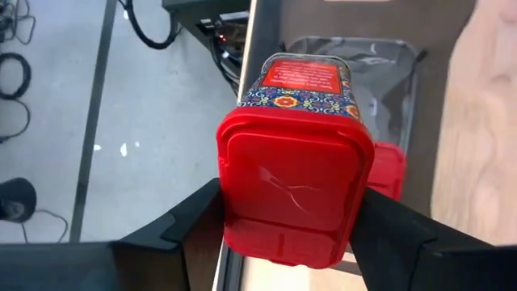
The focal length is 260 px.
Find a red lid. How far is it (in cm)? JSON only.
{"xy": [296, 153], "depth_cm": 7.5}
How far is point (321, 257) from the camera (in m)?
0.10
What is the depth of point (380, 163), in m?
0.16
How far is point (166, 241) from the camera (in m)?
0.06
